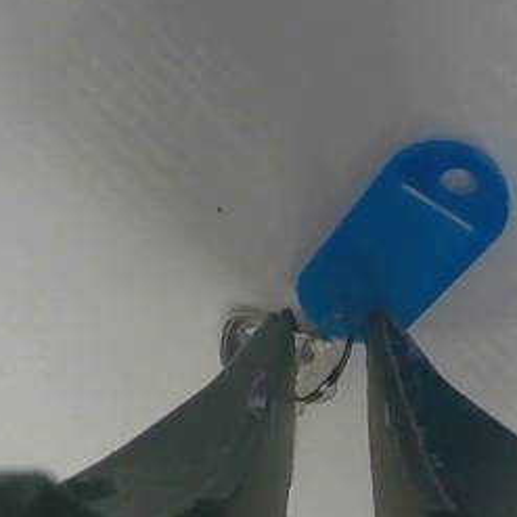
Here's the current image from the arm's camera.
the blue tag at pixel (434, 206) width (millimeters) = 21
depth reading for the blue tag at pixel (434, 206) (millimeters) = 132
